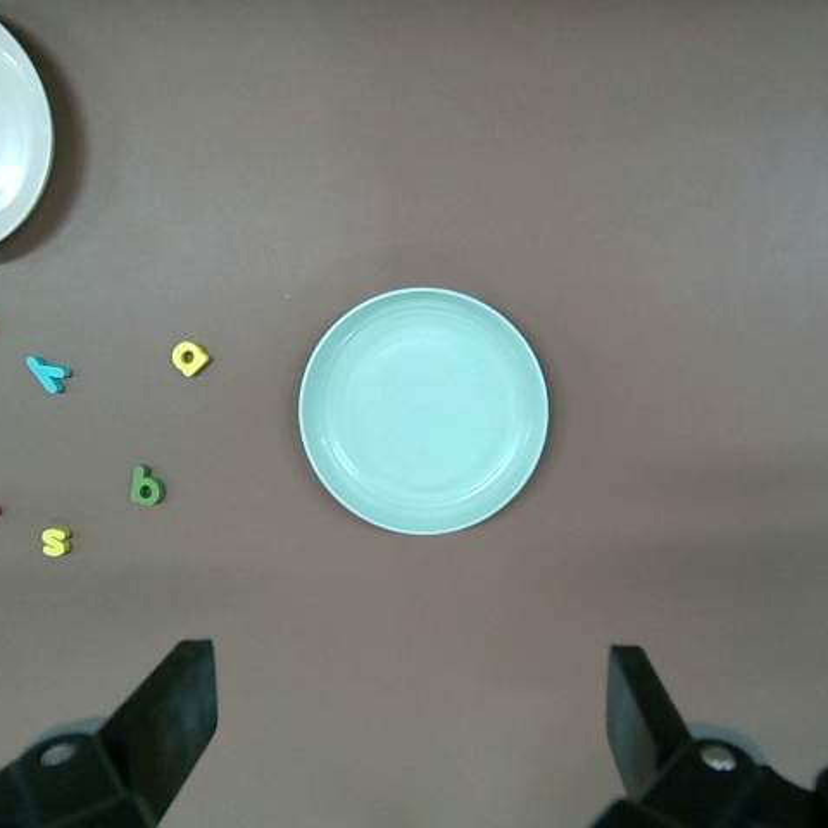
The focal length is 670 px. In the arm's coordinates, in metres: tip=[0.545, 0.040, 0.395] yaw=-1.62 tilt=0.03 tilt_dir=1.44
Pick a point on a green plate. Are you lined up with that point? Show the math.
Green plate: pixel (425, 401)
Going straight down, the gripper lands at: (457, 434)
Offset right in the image ≈ -0.026 m
Offset up in the image ≈ 0.028 m
Image right, in the arm's axes = (cos(yaw), sin(yaw)) = (cos(-1.62), sin(-1.62)) = (-0.049, -0.999)
Image up, in the arm's axes = (-sin(yaw), cos(yaw)) = (0.999, -0.049)
Move = offset right × image right + offset up × image up = -0.026 × (-0.049, -0.999) + 0.028 × (0.999, -0.049) = (0.029, 0.025) m
New position = tip + move = (0.545, 0.040) + (0.029, 0.025) = (0.574, 0.065) m
Length of the move = √(0.029² + 0.025²) = 0.038 m
Lined up (within 0.02 m)? 0.038 ≥ 0.02, so no
